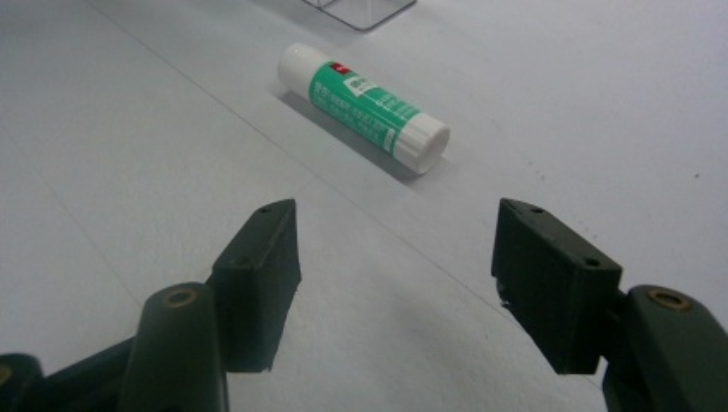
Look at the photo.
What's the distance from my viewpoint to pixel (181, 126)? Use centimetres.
~20.3 centimetres
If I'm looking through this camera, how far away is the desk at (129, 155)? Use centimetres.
~19.2 centimetres
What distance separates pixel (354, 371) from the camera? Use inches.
~5.3 inches
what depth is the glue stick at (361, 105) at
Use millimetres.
~175 millimetres
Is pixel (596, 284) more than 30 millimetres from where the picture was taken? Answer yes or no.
Yes
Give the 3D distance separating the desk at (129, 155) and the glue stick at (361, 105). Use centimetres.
~12.3 centimetres
